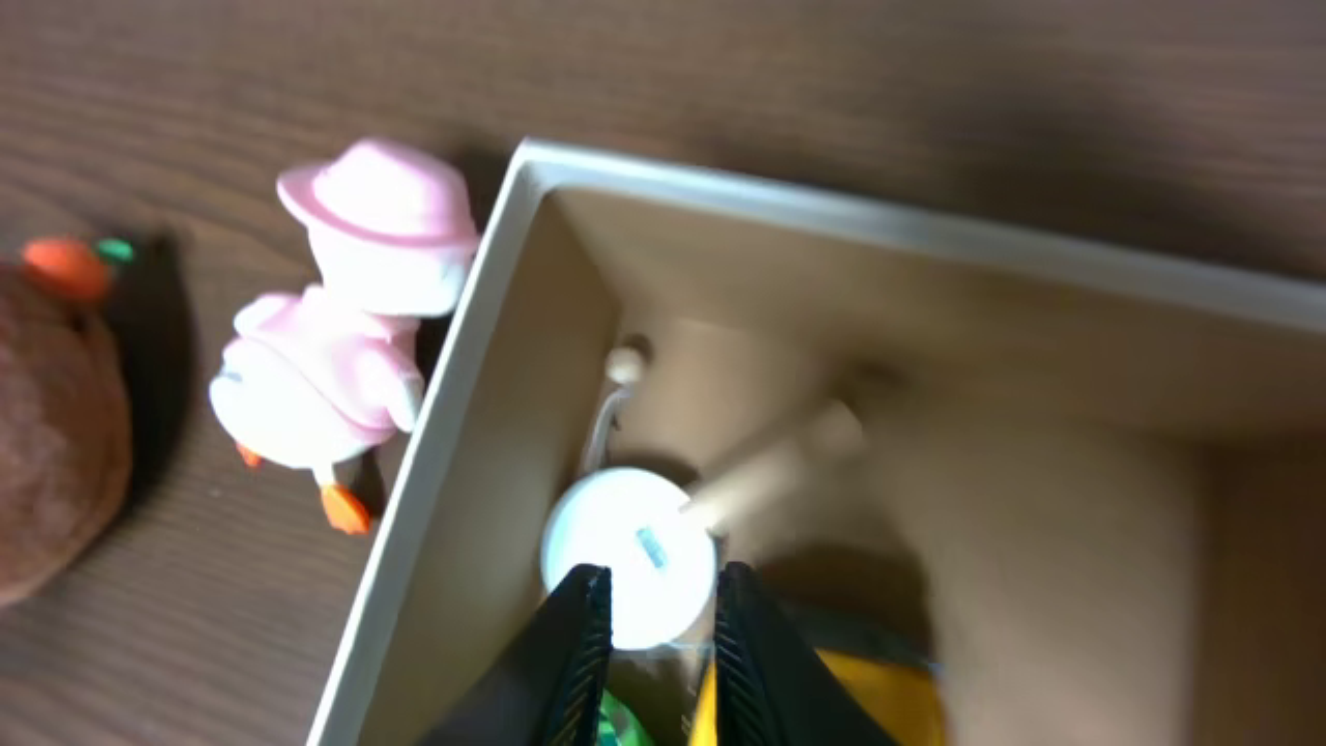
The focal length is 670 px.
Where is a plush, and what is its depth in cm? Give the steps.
Location: (63, 386)
Opposite edges: (65, 241), (65, 566)
Apparent size = 566 − 241 = 325 px
Physical size ≈ 10.9 cm
Depth = focal length × physical size / apparent size = 670 × 10.9 / 325 = 22.5 cm
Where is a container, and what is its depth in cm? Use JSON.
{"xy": [1070, 527], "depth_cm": 19.2}
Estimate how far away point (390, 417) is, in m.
0.206
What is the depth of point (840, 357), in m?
0.210
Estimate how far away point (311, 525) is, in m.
0.229
